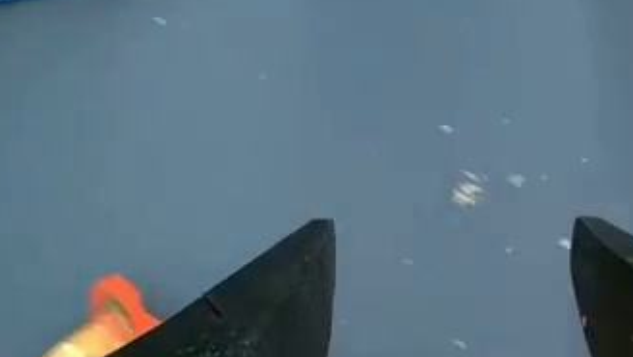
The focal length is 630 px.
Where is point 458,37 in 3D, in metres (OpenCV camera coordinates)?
(0.080, -0.079, 0.343)

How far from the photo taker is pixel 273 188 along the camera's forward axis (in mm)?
328

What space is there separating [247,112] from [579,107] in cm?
17.8

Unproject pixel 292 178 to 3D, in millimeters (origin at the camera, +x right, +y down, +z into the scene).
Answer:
(-11, 0, 327)

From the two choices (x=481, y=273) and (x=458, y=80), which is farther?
(x=458, y=80)

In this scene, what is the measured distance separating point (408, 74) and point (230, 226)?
124mm

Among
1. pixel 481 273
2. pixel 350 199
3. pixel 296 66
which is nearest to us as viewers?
pixel 481 273

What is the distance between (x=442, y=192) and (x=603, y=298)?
0.703ft

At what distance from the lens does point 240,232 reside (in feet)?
1.050

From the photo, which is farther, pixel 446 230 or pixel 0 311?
pixel 0 311

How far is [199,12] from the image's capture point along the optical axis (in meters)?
0.403

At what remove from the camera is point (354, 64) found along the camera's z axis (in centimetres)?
35.3

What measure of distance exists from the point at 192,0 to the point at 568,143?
25.1cm

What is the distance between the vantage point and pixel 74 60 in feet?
1.337

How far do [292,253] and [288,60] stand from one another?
286 mm

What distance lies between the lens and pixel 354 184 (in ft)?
1.039

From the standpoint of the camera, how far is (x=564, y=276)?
0.875 feet

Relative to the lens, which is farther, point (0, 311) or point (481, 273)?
point (0, 311)

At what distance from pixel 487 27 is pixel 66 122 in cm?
24.7

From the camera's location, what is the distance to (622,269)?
0.269 ft

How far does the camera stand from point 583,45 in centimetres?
32.0

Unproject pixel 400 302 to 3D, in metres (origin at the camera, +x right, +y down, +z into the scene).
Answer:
(0.038, 0.055, 0.282)

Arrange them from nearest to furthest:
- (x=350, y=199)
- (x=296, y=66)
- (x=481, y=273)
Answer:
1. (x=481, y=273)
2. (x=350, y=199)
3. (x=296, y=66)
